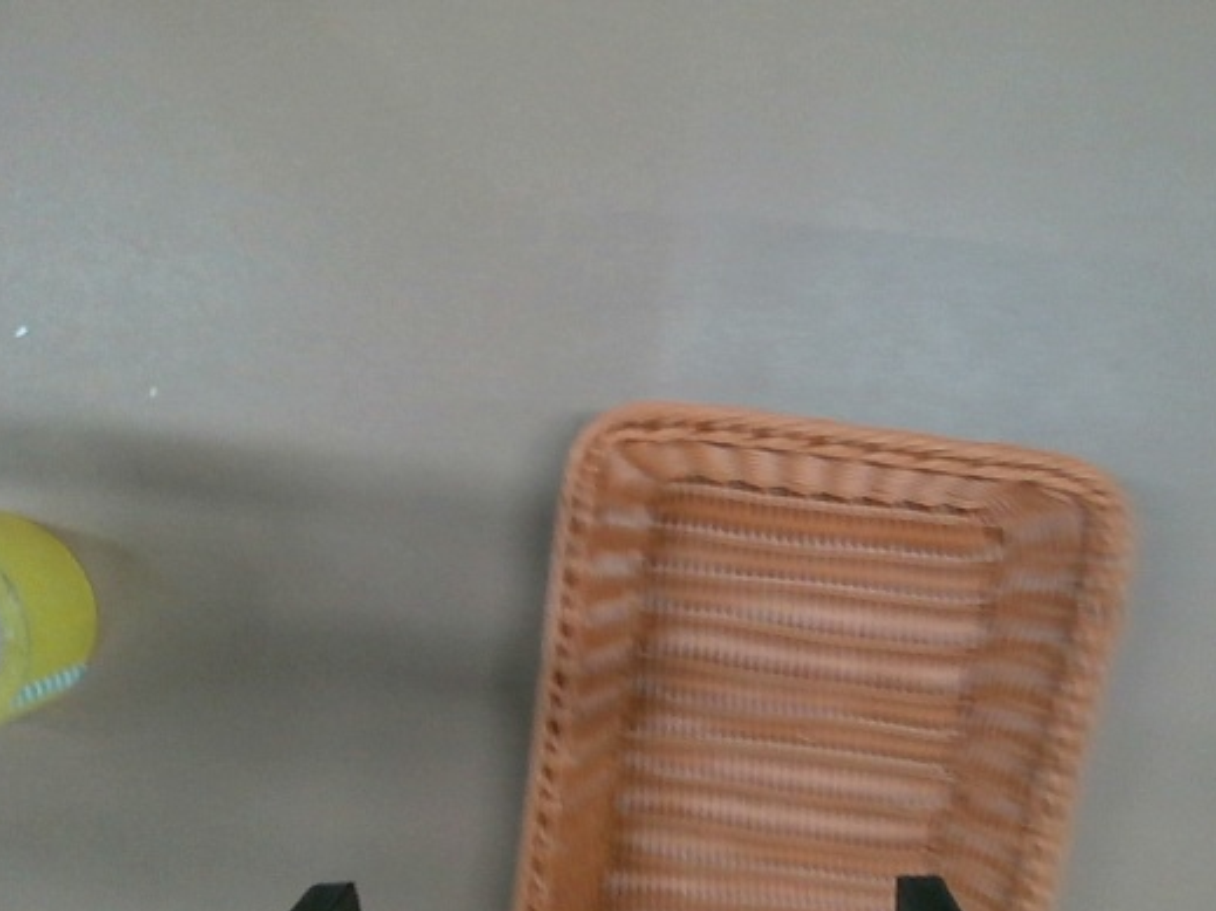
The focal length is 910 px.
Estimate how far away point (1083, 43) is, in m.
0.413
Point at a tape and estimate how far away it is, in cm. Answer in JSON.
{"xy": [15, 598], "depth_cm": 41.4}
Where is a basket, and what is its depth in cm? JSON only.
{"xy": [828, 645], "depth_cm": 45.5}
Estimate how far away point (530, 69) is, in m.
0.419
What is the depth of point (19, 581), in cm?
41.9
